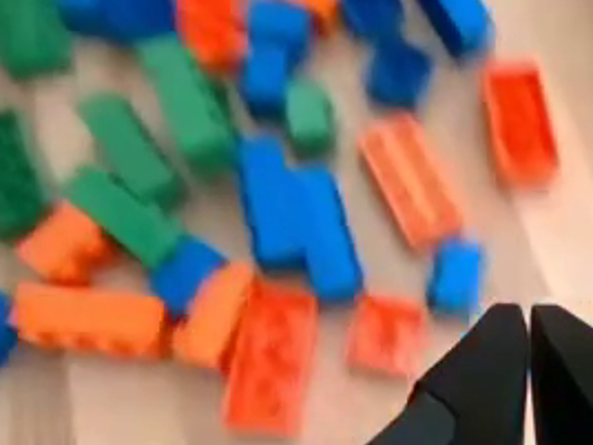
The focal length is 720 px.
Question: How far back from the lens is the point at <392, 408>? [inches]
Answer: Somewhere near 13.5 inches.

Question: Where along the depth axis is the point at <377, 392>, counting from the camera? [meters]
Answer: I'd estimate 0.345 meters.

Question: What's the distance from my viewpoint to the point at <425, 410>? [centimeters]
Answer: Its depth is about 6.8 centimeters.

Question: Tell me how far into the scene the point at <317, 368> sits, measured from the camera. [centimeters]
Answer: I'd say 35.5 centimeters.

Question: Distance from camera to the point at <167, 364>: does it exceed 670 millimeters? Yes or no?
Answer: No

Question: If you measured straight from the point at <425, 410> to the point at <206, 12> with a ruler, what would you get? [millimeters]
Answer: My estimate is 372 millimeters.

